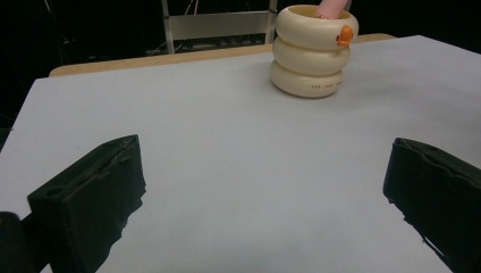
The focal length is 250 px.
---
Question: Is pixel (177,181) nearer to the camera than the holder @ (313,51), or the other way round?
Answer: pixel (177,181)

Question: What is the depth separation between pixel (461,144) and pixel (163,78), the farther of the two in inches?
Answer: roughly 3.8 in

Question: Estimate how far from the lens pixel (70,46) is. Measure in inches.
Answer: roughly 57.9 in

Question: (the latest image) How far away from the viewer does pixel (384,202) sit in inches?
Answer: roughly 8.1 in

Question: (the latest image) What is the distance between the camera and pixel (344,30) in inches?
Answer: roughly 10.9 in

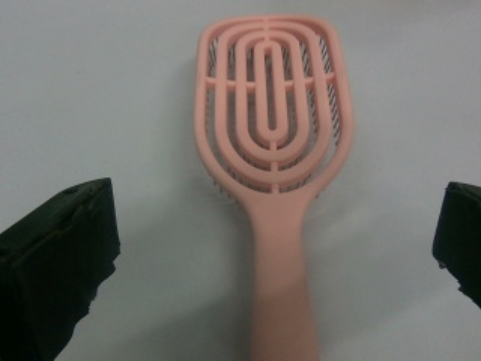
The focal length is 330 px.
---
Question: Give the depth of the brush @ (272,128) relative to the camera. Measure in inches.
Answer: roughly 5.9 in

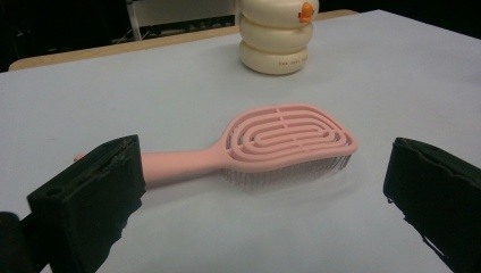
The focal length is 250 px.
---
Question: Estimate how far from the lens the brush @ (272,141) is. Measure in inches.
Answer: roughly 7.8 in

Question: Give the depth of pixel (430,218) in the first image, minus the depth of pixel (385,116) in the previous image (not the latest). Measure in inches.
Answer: -4.4 in

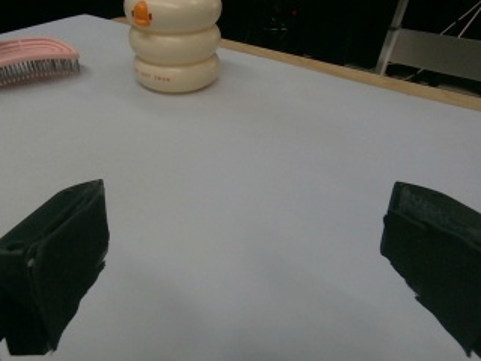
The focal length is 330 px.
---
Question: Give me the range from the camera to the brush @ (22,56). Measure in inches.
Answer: roughly 13.8 in

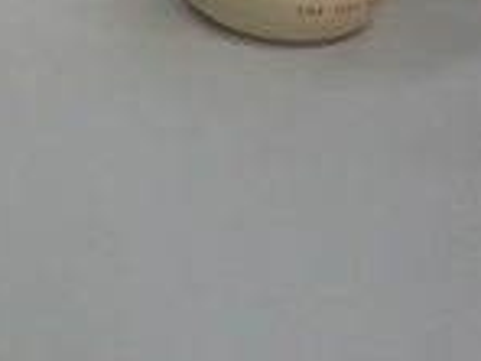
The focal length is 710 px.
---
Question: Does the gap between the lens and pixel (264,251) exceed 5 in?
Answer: yes

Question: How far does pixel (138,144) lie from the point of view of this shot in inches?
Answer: roughly 10.5 in

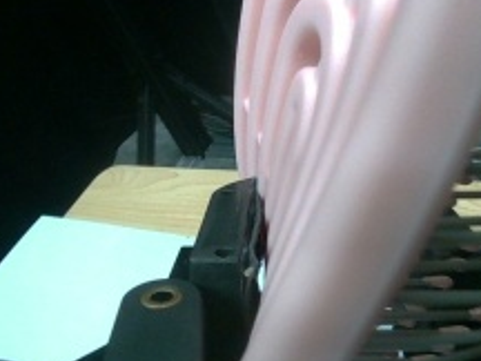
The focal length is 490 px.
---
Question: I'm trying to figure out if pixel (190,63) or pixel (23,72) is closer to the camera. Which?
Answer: pixel (23,72)

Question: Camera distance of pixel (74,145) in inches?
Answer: roughly 51.1 in

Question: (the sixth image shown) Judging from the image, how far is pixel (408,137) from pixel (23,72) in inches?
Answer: roughly 49.7 in

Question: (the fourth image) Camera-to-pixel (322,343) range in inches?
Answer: roughly 6.4 in

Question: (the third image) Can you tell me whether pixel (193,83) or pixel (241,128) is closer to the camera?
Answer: pixel (241,128)

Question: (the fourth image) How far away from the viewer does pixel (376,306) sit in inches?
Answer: roughly 7.1 in

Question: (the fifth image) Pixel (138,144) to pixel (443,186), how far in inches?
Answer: roughly 4.5 in

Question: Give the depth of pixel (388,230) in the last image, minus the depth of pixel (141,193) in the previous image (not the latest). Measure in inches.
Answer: -8.0 in

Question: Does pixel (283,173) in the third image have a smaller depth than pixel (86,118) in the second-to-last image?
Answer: yes

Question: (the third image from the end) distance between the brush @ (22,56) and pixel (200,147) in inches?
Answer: roughly 9.9 in

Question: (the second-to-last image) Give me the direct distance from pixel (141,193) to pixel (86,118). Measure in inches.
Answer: roughly 1.9 in

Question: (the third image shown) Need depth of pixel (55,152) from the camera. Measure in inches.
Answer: roughly 9.0 in

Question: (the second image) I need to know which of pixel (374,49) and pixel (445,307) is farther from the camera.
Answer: pixel (374,49)

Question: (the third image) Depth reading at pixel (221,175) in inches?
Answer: roughly 8.5 in

